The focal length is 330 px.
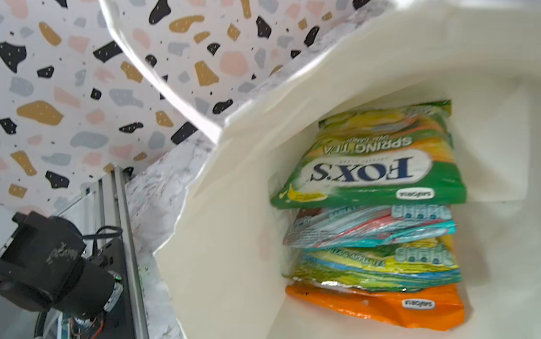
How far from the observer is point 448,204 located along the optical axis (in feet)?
0.687

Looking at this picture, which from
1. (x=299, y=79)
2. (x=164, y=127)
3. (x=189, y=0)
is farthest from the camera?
(x=164, y=127)

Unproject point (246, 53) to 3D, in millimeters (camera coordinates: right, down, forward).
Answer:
(-45, -226, 721)

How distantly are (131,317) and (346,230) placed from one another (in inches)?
12.84

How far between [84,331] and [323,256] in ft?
1.179

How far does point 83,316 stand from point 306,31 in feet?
2.102

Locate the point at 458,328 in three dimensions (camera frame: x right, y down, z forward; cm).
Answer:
(15.0, 11.8, 23.6)

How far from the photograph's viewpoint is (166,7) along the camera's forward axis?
63.4 centimetres

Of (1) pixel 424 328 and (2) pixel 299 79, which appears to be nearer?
(2) pixel 299 79

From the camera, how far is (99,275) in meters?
0.445

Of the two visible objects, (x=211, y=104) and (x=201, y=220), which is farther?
(x=211, y=104)

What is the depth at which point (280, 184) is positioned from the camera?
260 millimetres

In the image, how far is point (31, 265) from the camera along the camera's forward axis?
0.374m

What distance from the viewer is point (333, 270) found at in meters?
0.255

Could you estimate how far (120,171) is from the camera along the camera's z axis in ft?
2.313

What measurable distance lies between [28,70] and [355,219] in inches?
24.07

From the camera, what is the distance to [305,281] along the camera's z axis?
268 millimetres

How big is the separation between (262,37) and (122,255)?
479mm

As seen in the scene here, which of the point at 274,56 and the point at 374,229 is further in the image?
the point at 274,56

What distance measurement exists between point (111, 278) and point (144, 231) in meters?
0.090

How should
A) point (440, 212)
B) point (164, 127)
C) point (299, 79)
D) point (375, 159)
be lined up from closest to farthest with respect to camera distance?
point (299, 79) < point (440, 212) < point (375, 159) < point (164, 127)

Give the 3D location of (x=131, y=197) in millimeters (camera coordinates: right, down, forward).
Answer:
(-246, 49, 624)

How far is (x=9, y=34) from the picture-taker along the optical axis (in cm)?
57.4
